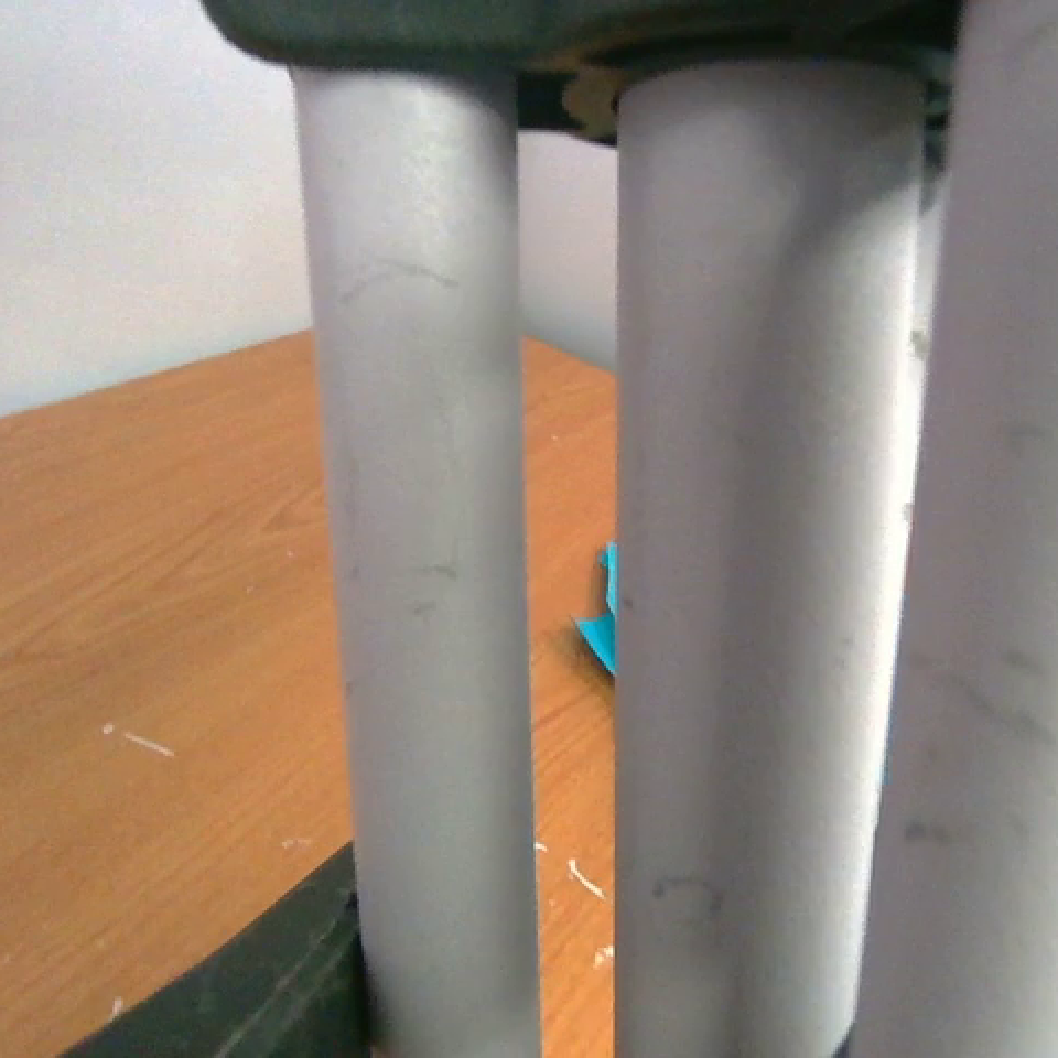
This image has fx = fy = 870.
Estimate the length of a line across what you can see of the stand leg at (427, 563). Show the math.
Real size ~ 1.3 cm
Opposite edges: (335, 566), (523, 561)
Apparent size = sqrt((523 - 335)**2 + (566 - 561)**2) = 188 px
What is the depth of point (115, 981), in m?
0.281
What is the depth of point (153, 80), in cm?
51.9
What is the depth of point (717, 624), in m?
0.061
